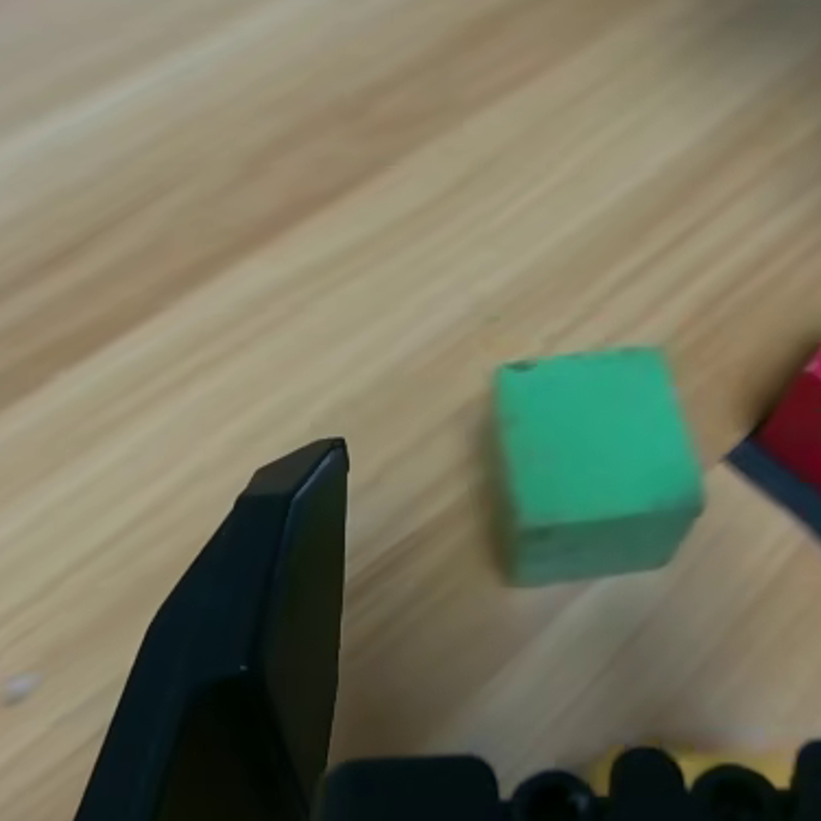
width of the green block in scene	42 mm.
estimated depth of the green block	183 mm.
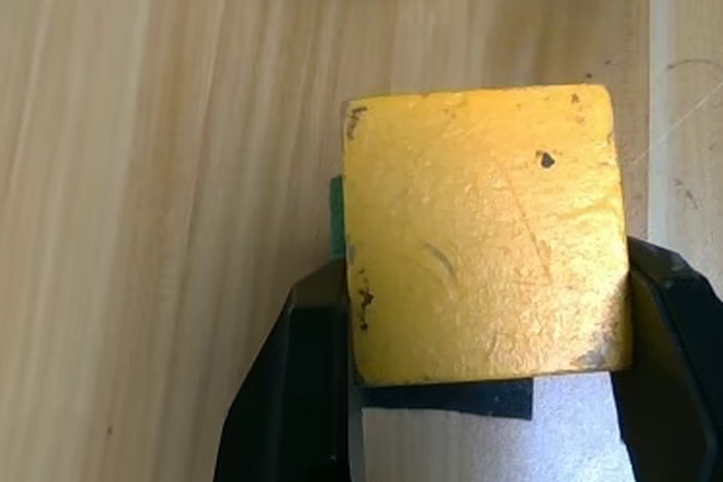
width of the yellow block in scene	40 mm.
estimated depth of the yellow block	110 mm.
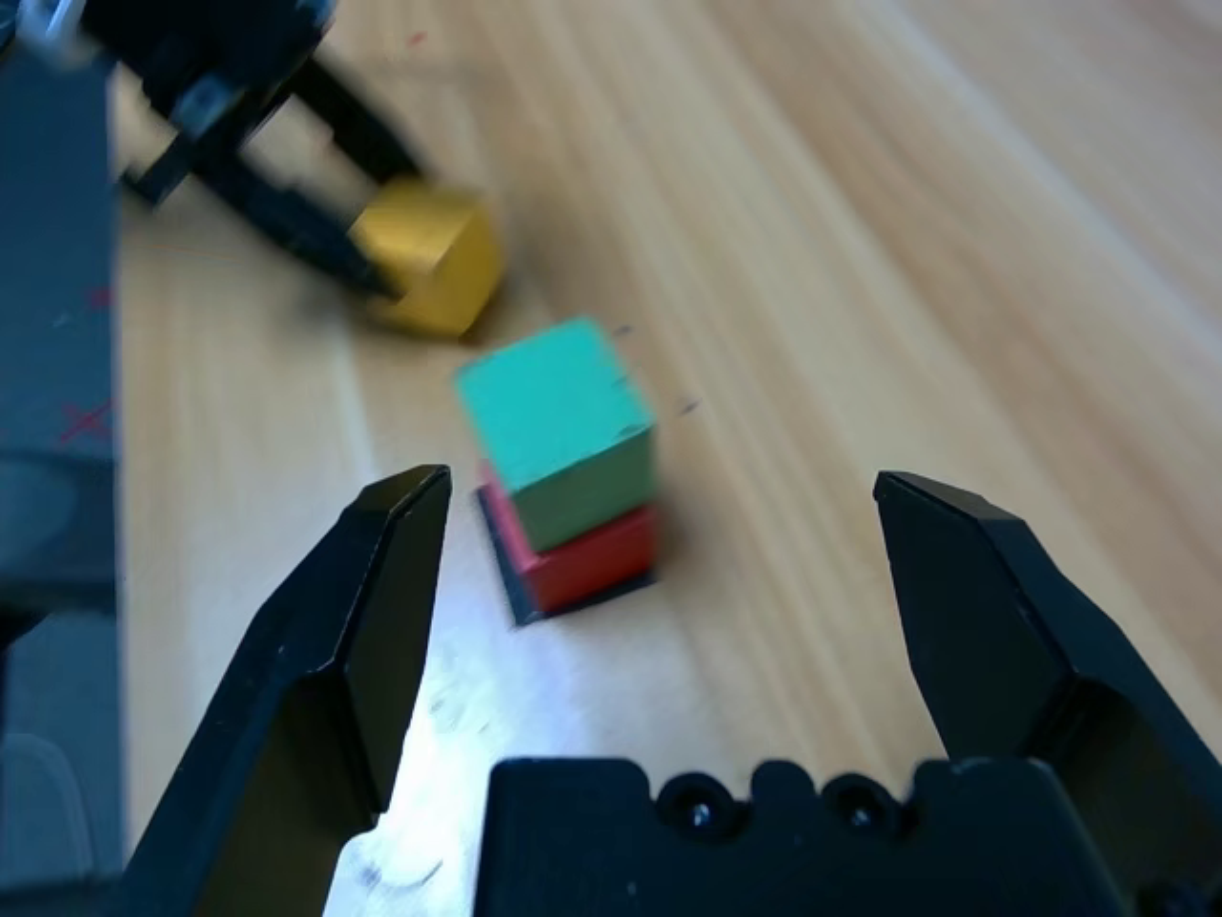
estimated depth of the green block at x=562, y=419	191 mm.
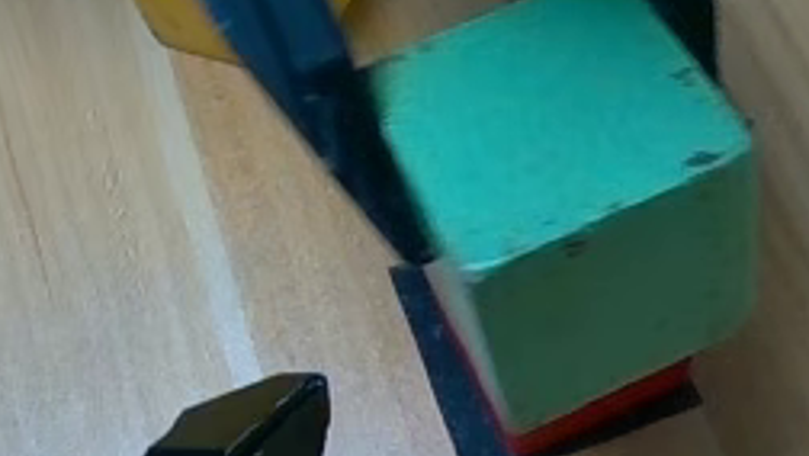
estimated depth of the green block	163 mm.
